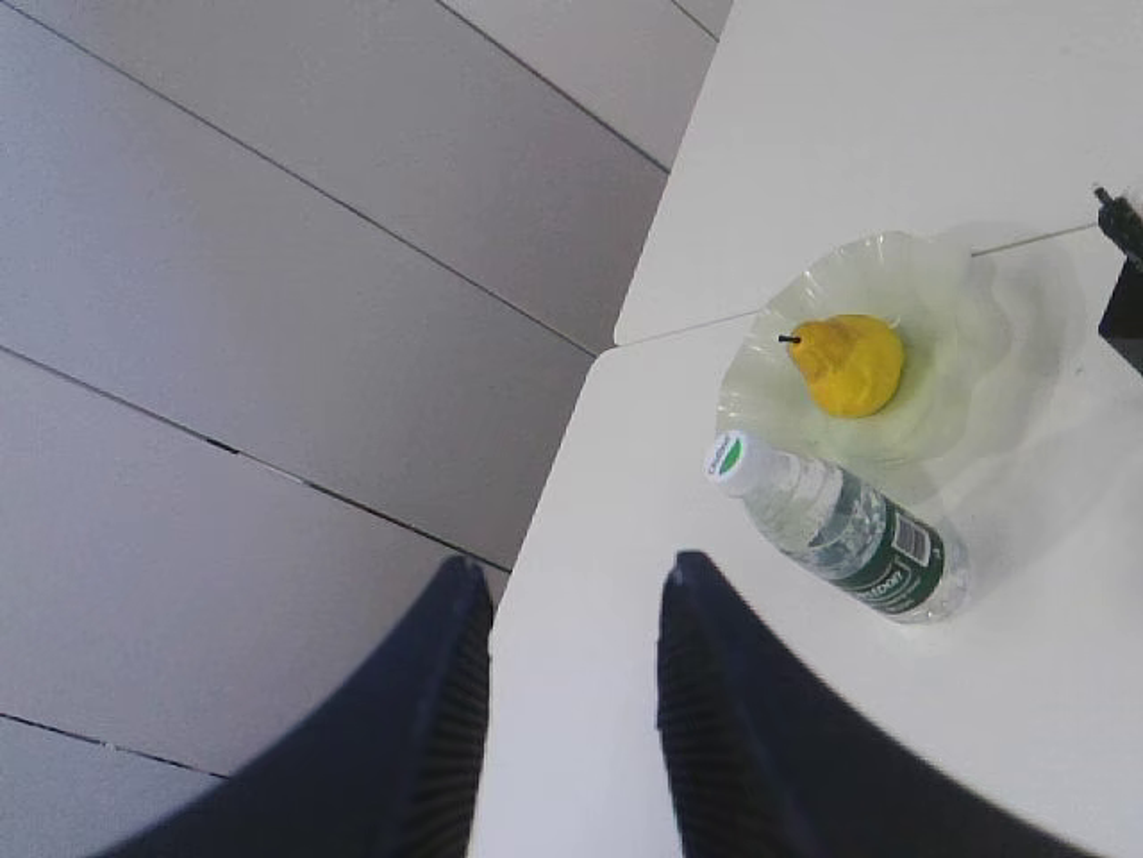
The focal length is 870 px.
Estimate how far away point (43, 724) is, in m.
1.116
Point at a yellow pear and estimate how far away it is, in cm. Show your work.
Location: (847, 356)
Edges: (808, 384), (897, 335)
Size in the image = sqrt((897 - 808)^2 + (384 - 335)^2) = 102 px
Real size ≈ 7.0 cm
Distance from the camera = focal length * real size / size in the image = 870 * 7.0 / 102 = 59.7 cm
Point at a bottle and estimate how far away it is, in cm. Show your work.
Location: (824, 517)
Edges: (810, 568), (864, 482)
Size in the image = sqrt((864 - 810)^2 + (568 - 482)^2) = 102 px
Real size ≈ 5.5 cm
Distance from the camera = focal length * real size / size in the image = 870 * 5.5 / 102 = 46.9 cm
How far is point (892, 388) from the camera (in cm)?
61.2
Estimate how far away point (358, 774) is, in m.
0.069
